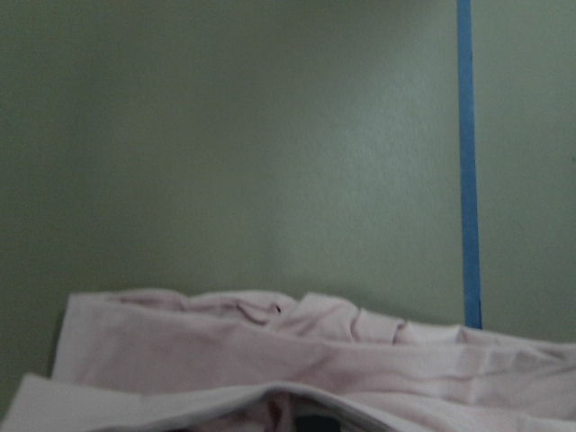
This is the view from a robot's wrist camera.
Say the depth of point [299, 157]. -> 21.7 cm.
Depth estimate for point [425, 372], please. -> 19.2 cm.
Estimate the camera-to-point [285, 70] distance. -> 22.9 cm.
